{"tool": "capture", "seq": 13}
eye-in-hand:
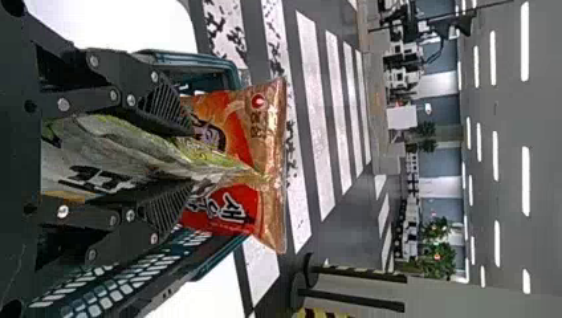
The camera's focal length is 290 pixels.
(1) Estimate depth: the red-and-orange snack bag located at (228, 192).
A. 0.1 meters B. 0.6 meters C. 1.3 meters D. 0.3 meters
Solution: D. 0.3 meters
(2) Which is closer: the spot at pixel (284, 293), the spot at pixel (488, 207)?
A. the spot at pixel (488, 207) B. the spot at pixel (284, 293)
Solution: B. the spot at pixel (284, 293)
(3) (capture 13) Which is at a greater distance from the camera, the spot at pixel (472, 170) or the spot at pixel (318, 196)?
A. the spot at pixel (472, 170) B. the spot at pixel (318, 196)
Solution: A. the spot at pixel (472, 170)
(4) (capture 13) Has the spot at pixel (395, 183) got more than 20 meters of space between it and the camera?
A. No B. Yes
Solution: A. No
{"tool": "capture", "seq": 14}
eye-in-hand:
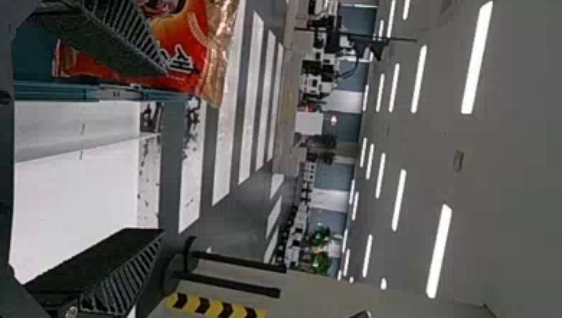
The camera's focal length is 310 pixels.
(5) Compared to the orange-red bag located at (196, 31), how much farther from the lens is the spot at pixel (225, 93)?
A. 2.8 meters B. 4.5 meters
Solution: A. 2.8 meters
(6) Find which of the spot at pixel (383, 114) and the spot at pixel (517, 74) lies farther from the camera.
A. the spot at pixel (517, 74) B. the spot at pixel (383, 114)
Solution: B. the spot at pixel (383, 114)
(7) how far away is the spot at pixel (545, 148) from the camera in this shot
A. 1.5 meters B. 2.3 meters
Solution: B. 2.3 meters
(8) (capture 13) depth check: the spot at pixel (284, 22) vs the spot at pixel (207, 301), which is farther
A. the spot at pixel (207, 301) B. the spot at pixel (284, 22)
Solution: B. the spot at pixel (284, 22)
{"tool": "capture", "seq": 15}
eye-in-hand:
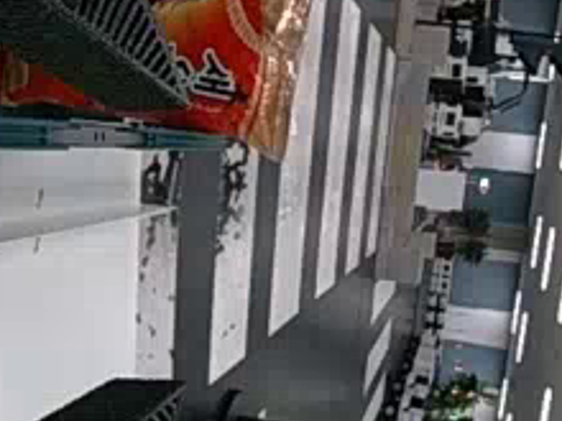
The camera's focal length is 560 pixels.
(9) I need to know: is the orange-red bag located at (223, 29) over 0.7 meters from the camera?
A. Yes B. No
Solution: B. No
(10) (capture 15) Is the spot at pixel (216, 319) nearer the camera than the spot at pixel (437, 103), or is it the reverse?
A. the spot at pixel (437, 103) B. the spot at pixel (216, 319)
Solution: B. the spot at pixel (216, 319)
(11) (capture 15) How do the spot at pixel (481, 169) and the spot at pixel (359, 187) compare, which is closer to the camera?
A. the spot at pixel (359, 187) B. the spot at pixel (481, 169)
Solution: A. the spot at pixel (359, 187)
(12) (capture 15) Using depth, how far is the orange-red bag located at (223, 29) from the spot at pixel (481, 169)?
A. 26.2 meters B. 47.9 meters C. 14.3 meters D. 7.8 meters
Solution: C. 14.3 meters
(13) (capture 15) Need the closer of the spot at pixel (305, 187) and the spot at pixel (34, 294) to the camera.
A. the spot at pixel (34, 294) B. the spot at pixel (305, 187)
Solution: A. the spot at pixel (34, 294)
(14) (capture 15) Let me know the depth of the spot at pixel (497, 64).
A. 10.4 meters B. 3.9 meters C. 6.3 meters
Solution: A. 10.4 meters
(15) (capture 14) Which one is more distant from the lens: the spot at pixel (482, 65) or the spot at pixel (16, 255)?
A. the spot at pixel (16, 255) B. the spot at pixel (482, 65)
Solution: B. the spot at pixel (482, 65)
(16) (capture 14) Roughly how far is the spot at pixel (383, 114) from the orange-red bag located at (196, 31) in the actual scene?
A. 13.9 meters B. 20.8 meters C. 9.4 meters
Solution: C. 9.4 meters
